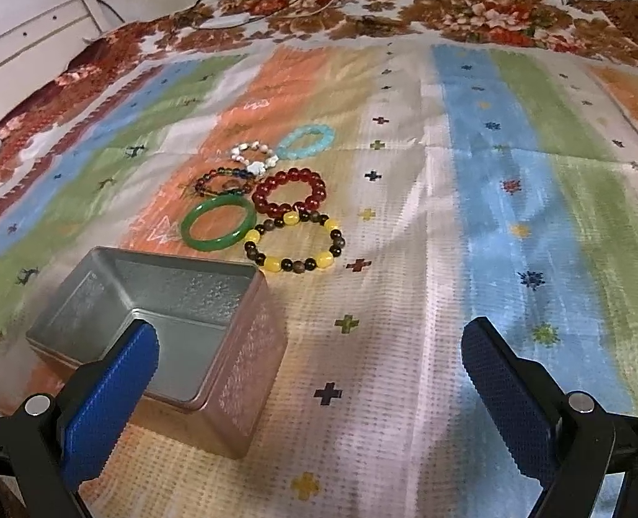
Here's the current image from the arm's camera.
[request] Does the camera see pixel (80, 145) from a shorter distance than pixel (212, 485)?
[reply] no
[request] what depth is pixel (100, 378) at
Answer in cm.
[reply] 7.7
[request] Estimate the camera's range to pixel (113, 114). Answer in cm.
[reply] 60.0
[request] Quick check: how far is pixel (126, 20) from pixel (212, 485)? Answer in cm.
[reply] 146.8
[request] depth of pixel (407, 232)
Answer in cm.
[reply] 30.9
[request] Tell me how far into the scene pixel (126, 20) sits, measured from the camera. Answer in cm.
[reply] 105.8
